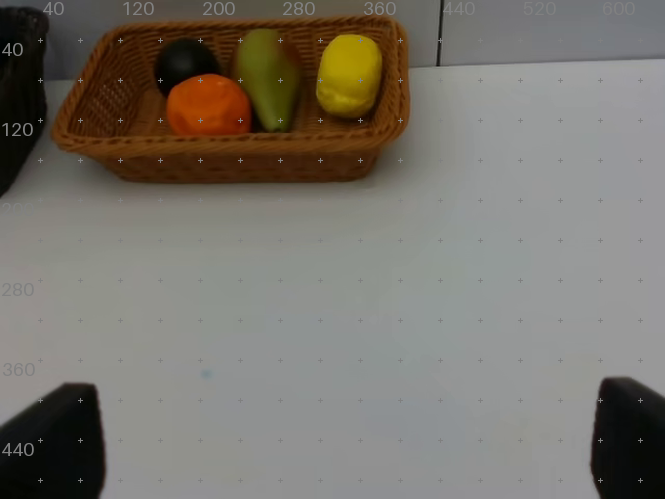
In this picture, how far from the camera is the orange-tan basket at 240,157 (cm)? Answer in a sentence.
The depth is 51.4 cm.
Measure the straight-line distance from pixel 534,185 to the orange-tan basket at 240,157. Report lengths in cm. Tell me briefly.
Looks like 24.9 cm.
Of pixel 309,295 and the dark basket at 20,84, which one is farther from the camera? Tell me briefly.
Farther: the dark basket at 20,84
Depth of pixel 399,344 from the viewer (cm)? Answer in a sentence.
It's roughly 43.8 cm from the lens.
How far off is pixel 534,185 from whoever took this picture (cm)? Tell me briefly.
53.6 cm or so.
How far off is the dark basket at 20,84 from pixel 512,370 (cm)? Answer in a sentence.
I'd say 47.1 cm.
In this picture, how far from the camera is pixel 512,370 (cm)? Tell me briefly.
Roughly 41.9 cm.
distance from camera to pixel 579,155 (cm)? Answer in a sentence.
It's roughly 55.7 cm from the lens.
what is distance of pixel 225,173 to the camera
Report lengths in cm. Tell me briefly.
Maybe 54.0 cm.
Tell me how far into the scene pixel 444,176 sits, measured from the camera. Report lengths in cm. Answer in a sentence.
It's 55.1 cm away.
